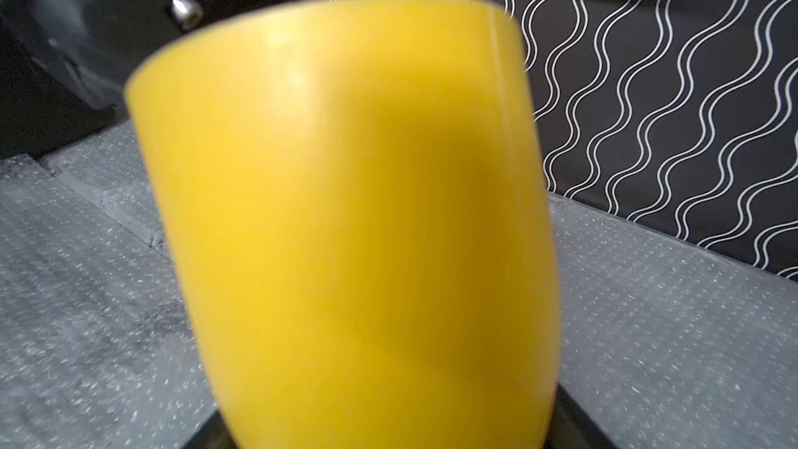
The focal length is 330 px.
Question: Say whether the bubble wrap at (77, 395) is left of the gripper.
Answer: yes

Question: Along the approach axis only, how far from the fingertips to the bubble wrap at (77, 395)?
Answer: 8.7 centimetres.

Question: My camera shows the bubble wrap at (77, 395); should I move up or down in this frame to point straight at it?
Answer: Should be down.

